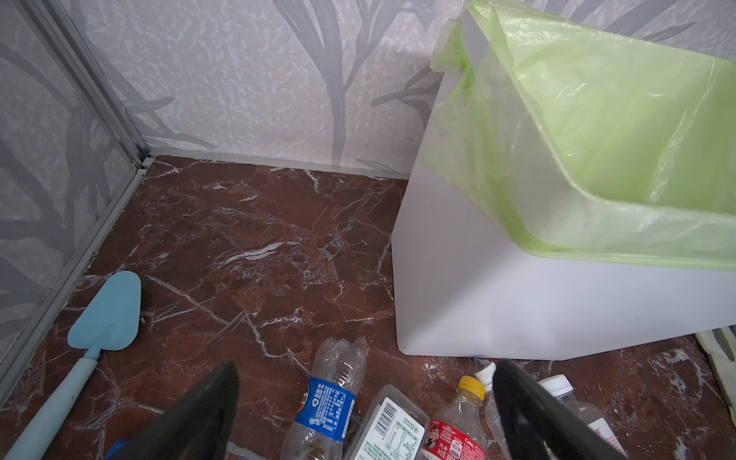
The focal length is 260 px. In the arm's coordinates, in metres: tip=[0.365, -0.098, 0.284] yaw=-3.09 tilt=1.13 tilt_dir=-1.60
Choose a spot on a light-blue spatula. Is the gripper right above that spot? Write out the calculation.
Light-blue spatula: pixel (105, 314)
Going straight down, the gripper lands at: (328, 419)
Offset right in the picture ≈ -0.282 m
Offset up in the picture ≈ 0.102 m
Picture right, in the arm's axes = (cos(yaw), sin(yaw)) = (cos(-3.09), sin(-3.09)) = (-0.999, -0.052)
Picture up, in the arm's axes = (-sin(yaw), cos(yaw)) = (0.052, -0.999)
Move = offset right × picture right + offset up × picture up = -0.282 × (-0.999, -0.052) + 0.102 × (0.052, -0.999) = (0.287, -0.087) m
New position = tip + move = (0.365, -0.098) + (0.287, -0.087) = (0.652, -0.185) m
Distance to move = √(0.287² + (-0.087)²) = 0.300 m
Lined up (within 0.02 m)? 0.300 ≥ 0.02, so no
